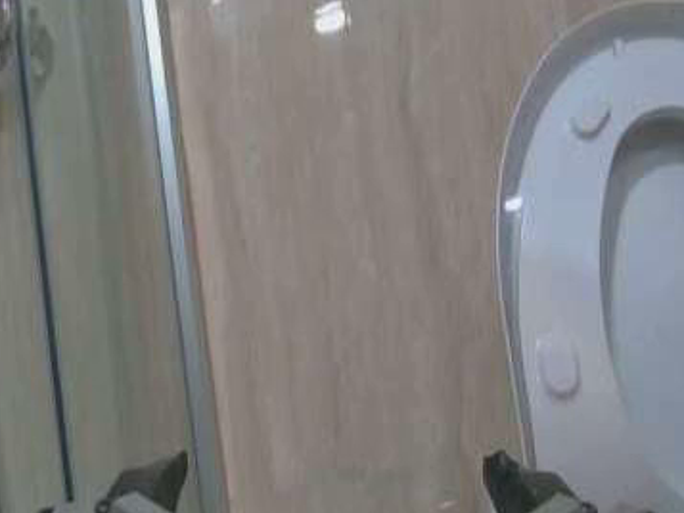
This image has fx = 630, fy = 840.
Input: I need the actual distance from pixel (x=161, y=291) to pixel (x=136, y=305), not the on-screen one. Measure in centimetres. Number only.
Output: 9.1
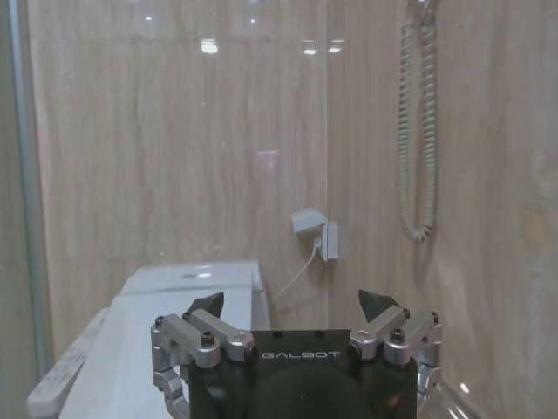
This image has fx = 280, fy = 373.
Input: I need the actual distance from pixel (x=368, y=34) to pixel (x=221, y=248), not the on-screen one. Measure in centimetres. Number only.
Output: 72.2
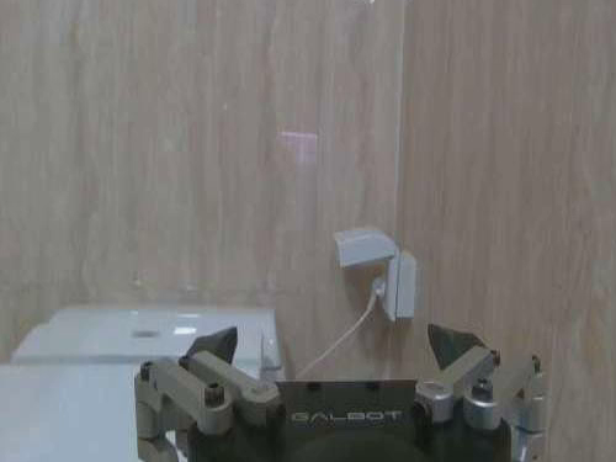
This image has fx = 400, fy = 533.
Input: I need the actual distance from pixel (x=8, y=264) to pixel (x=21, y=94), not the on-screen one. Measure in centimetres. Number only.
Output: 26.1
